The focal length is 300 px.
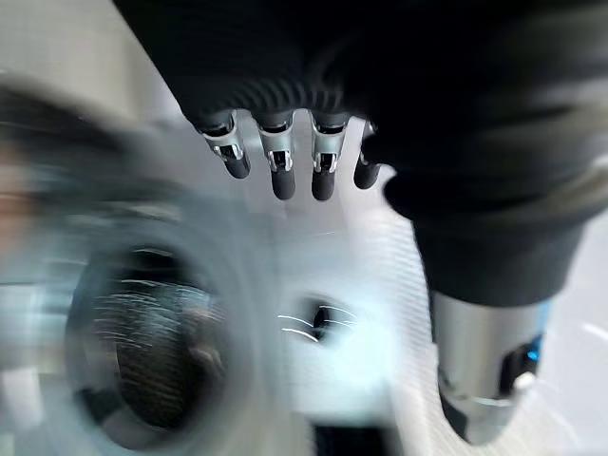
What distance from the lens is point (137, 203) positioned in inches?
16.42

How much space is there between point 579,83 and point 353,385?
0.323 meters

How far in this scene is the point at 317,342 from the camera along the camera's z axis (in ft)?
1.079

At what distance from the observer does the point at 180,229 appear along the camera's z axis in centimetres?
40.3

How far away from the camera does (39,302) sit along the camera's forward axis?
1.466ft

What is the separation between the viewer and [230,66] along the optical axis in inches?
2.82

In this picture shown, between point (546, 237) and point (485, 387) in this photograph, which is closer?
point (546, 237)

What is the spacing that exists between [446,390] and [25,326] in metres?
0.575

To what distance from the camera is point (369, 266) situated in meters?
0.332

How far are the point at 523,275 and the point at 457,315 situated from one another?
2.2 centimetres

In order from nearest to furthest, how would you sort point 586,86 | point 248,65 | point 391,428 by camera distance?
point 586,86 < point 248,65 < point 391,428

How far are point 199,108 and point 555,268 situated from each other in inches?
4.01

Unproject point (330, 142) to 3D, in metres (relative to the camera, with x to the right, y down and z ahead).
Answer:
(0.010, -0.053, 0.152)

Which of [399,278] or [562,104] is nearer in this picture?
[562,104]

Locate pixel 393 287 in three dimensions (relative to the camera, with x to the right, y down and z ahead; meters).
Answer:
(0.092, 0.046, 0.327)

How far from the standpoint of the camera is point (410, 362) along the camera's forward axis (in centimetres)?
31.6

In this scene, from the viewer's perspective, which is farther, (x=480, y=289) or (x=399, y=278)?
(x=399, y=278)

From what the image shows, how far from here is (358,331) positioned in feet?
1.061

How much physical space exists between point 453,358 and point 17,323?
0.591 meters

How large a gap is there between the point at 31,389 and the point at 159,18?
0.579 meters

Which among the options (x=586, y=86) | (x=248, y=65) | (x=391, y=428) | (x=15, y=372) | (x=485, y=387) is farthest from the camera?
(x=15, y=372)

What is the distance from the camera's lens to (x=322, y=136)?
0.146 m

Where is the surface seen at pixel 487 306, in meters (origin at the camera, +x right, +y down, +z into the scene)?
(0.045, 0.015, 0.076)
